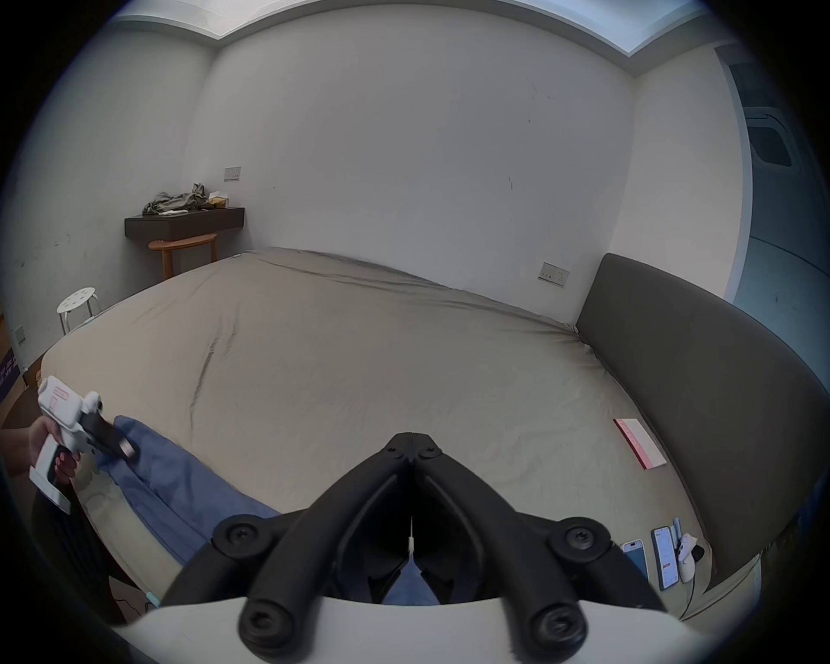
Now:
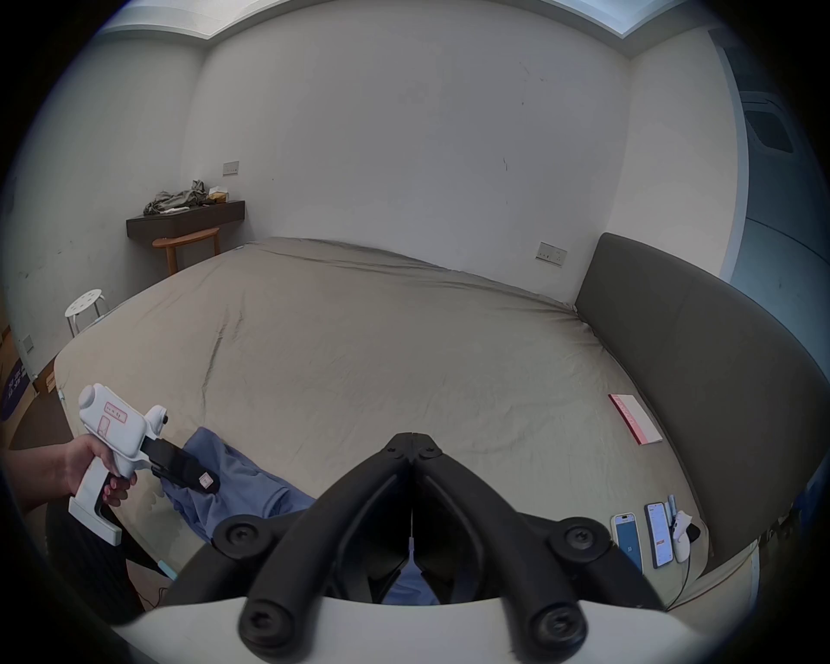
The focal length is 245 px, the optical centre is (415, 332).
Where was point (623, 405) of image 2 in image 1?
[627, 429]
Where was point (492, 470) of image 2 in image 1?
hidden
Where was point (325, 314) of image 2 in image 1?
[323, 331]
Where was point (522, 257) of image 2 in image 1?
[525, 277]
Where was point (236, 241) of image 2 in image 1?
[234, 249]
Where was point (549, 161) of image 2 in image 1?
[554, 180]
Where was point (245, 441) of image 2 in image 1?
[236, 470]
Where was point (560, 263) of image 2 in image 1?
[562, 283]
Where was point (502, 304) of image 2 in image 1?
[505, 325]
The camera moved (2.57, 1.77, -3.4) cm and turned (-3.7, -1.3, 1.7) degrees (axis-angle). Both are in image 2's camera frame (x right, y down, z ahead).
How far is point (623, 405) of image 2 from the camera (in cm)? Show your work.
Match in image 1: (627, 429)
Lens distortion: too large to triangulate
Depth ≈ 57.2 cm
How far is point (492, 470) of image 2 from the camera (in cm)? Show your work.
Match in image 1: hidden, so can't triangulate
Depth ≈ 37.7 cm
